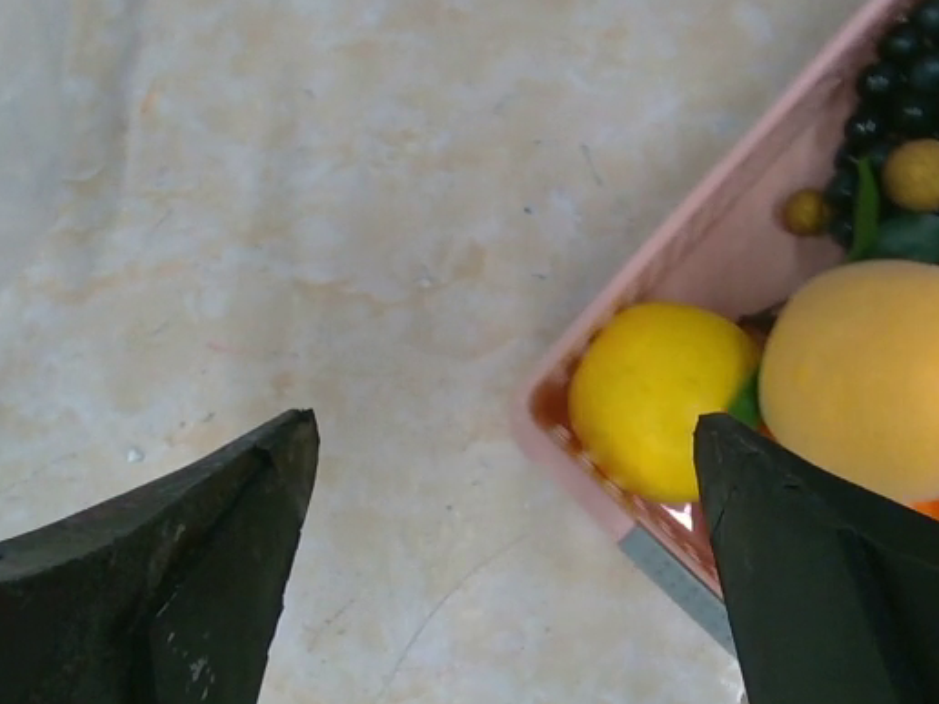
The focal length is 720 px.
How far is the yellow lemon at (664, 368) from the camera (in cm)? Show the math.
Actual size: about 7.2 cm
Edge pixels: (615, 480), (692, 308)
Size in the image = sqrt((692 - 615)^2 + (480 - 308)^2) = 188 px
Depth = focal length * actual size / size in the image = 720 * 7.2 / 188 = 27.6 cm
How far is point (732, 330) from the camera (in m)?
0.27
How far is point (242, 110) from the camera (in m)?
0.38
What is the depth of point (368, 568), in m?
0.34
